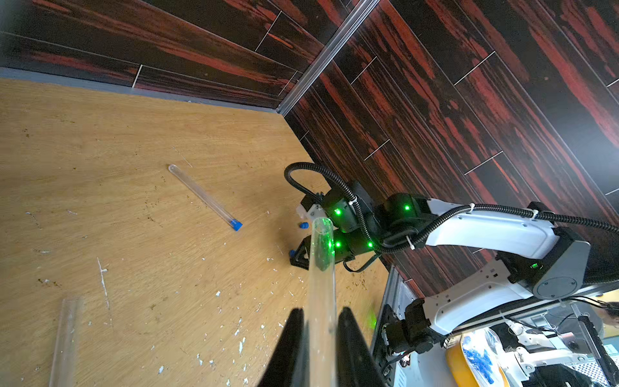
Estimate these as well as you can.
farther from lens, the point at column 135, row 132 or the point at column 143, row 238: The point at column 135, row 132.
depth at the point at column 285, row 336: 3 in.
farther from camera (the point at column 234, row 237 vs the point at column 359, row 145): The point at column 359, row 145.
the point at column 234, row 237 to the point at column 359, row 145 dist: 21 in.
